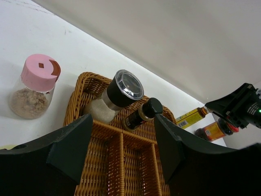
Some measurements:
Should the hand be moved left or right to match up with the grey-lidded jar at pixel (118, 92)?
left
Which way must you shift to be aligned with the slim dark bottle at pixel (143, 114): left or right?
right
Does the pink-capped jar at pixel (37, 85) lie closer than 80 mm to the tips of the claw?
no
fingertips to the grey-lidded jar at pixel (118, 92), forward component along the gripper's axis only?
93 mm
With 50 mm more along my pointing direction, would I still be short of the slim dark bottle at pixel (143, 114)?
yes
